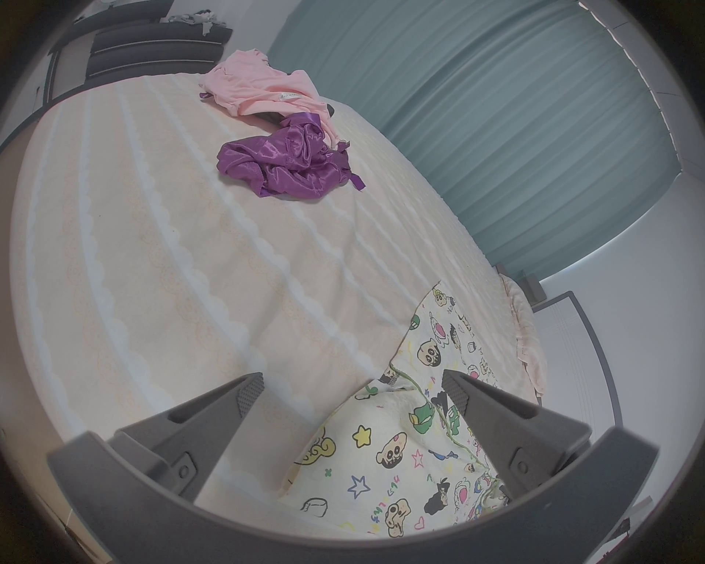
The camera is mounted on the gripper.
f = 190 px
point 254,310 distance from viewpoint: 15.4 centimetres
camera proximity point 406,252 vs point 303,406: point 303,406
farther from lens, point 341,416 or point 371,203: point 371,203
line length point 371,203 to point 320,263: 22.5 centimetres
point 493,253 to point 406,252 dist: 145.7 centimetres
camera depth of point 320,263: 22.3 centimetres
